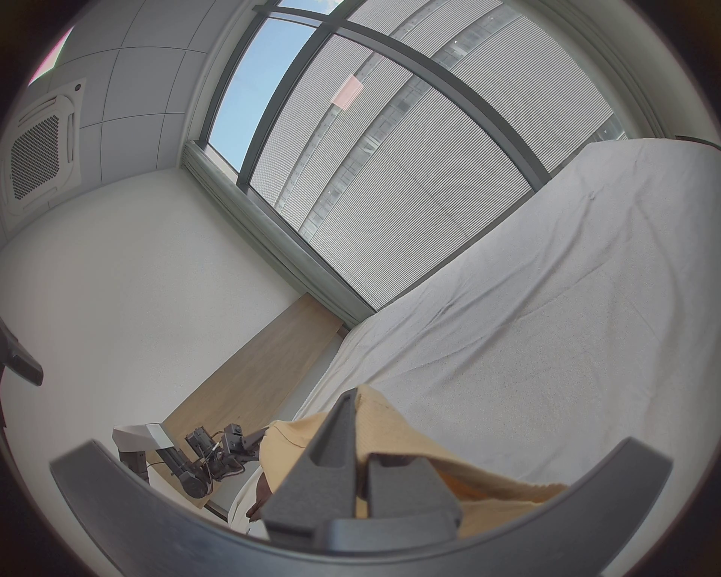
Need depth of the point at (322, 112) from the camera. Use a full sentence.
The estimated depth of the point at (322, 112) from the camera is 1.00 m.
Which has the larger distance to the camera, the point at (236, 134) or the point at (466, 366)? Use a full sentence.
Of the point at (236, 134) and the point at (466, 366), the camera is farther from the point at (236, 134).
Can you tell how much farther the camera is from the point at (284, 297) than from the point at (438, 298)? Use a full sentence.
The depth gap between the point at (438, 298) and the farther point at (284, 297) is 0.69 m.
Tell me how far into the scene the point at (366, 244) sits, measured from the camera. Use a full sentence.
The range from the camera to the point at (366, 244) is 1.34 m.
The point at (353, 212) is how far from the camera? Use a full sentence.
From where the picture was taken, the point at (353, 212) is about 1.27 m away.
